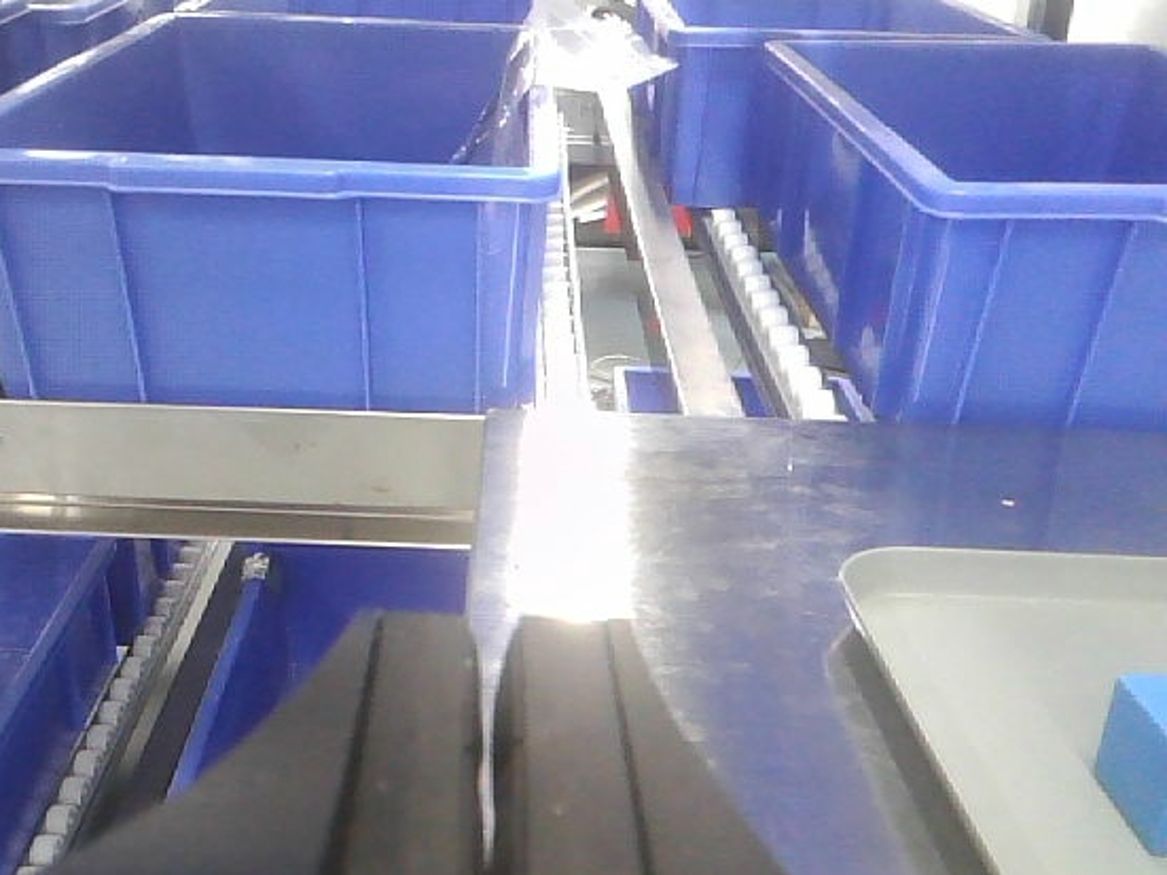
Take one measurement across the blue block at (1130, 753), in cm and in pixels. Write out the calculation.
True span ~ 4.3 cm
Edge pixels: (1130, 674), (1130, 827)
Span in the image = 827 - 674 = 153 px
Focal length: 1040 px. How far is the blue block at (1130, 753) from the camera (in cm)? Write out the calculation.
Distance from the camera = focal length * true span / span in the image = 1040 * 4.3 / 153 = 29.2 cm
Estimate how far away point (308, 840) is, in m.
0.074
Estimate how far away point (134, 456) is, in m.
0.636
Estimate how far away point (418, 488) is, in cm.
63.8
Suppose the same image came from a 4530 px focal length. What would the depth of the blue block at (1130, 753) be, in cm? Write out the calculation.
Distance from the camera = focal length * true span / span in the image = 4530 * 4.3 / 153 = 127.3 cm
